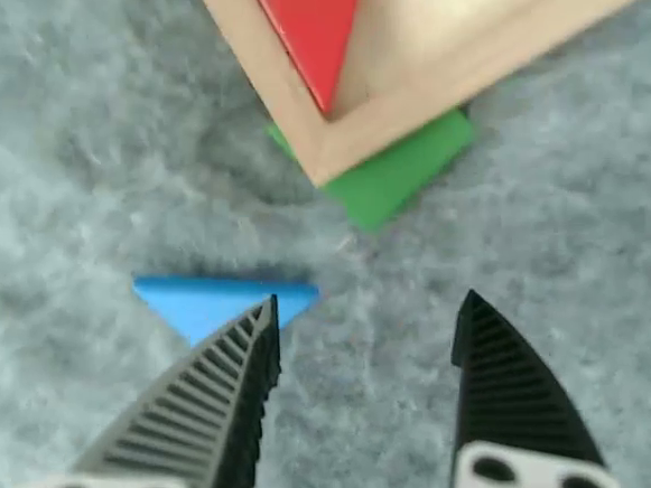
How far is pixel [30, 386] away from the light blue triangle located at [198, 296]?
~6.5 centimeters
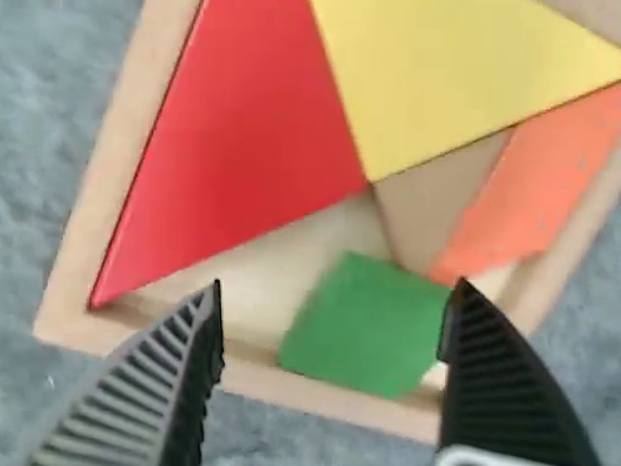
How far is the square wooden tray located at [141, 91] away from the green square located at [367, 325]?
~7.9 centimeters
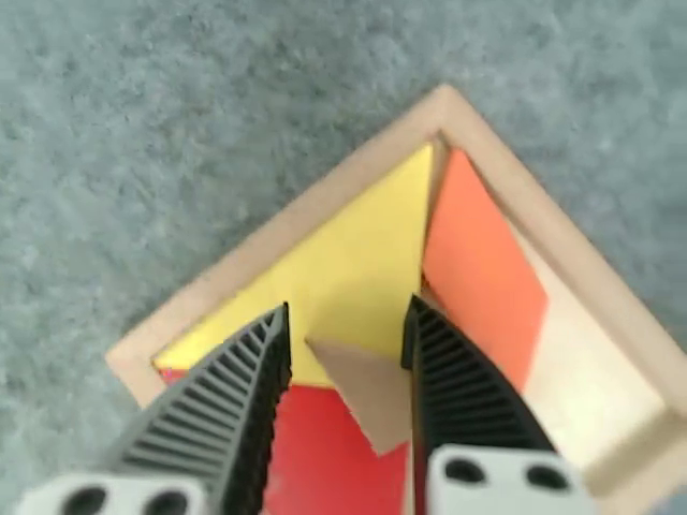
How far is the yellow triangle located at [344, 258] away from the tray located at [268, 231]?
~2.2 centimeters
